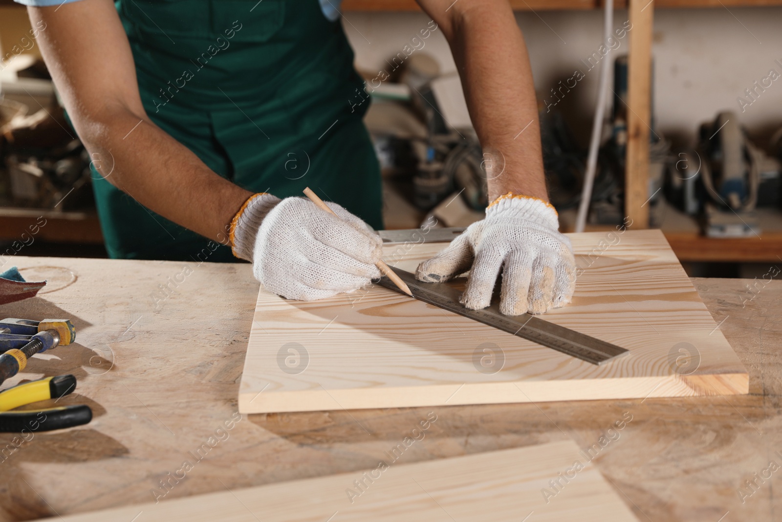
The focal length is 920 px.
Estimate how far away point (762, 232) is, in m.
1.540
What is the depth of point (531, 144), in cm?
104.7
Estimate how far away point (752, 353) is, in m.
0.845
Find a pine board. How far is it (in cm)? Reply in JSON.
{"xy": [453, 344], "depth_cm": 83.7}
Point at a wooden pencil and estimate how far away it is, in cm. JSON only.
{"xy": [379, 263], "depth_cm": 91.7}
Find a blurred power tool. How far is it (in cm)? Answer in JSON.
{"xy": [734, 177], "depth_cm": 151.8}
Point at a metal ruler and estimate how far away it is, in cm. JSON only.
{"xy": [510, 322], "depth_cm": 86.9}
